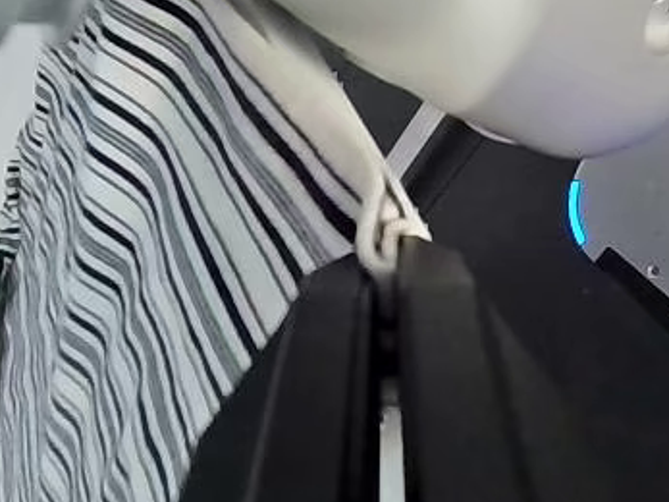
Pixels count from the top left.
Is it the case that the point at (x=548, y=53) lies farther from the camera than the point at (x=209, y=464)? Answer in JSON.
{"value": true}
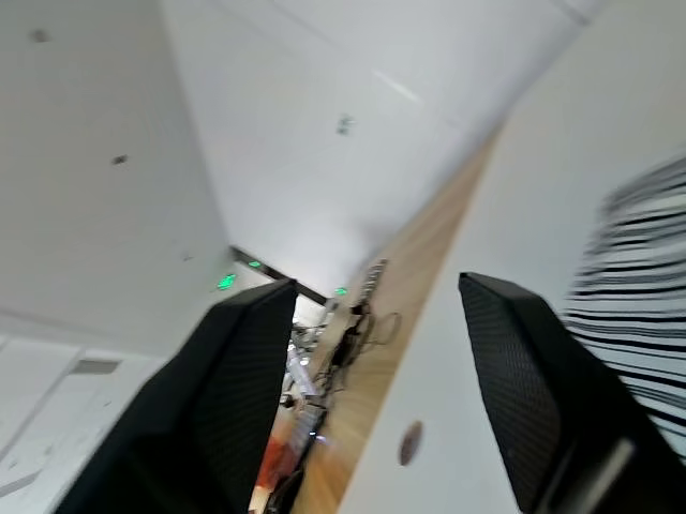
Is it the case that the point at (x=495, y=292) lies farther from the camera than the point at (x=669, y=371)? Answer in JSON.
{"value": false}
